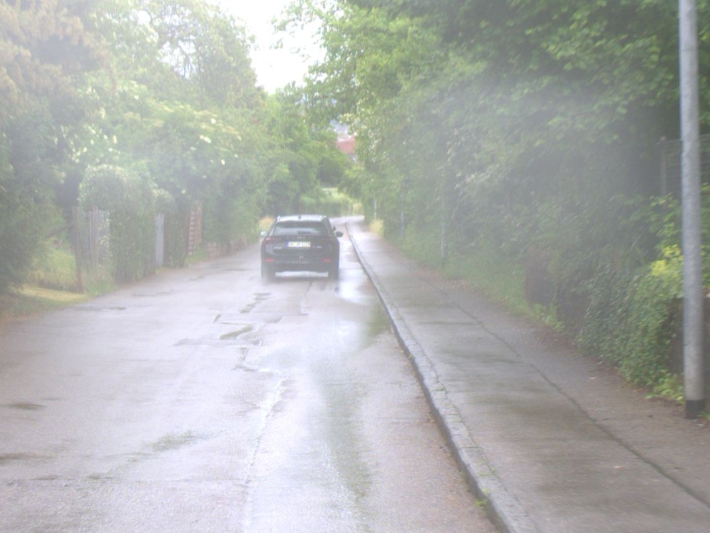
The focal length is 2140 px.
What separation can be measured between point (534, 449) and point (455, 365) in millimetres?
6937

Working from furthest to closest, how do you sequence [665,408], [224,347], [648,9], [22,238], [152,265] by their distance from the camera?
[152,265] > [22,238] > [224,347] > [648,9] > [665,408]

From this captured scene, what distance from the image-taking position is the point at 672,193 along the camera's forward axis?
19113 mm

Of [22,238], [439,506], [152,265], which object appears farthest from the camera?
[152,265]

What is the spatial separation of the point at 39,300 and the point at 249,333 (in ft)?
17.8

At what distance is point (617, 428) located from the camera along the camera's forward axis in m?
14.4

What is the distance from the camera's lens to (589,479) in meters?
11.7

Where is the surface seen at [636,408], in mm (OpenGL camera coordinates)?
(2004, -1006, -15402)

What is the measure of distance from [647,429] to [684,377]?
1.73m

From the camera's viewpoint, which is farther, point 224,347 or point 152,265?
point 152,265

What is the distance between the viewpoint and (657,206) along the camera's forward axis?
58.7 ft

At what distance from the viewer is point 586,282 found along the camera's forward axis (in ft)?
71.6

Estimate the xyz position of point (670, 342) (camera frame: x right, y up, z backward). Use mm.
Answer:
(2360, -565, -16183)

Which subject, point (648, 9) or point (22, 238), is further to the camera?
point (22, 238)

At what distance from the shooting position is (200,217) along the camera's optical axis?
193ft

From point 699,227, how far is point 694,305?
1.88 metres

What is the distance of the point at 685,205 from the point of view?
17.2 m

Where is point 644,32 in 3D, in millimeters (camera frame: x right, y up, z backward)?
(2468, 1985, -18391)

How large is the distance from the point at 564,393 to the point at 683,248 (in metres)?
1.47

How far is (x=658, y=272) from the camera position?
18.4 metres

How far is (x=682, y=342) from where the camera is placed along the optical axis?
635 inches

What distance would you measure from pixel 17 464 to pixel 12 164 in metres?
10.2

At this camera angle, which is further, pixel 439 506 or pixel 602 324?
pixel 602 324
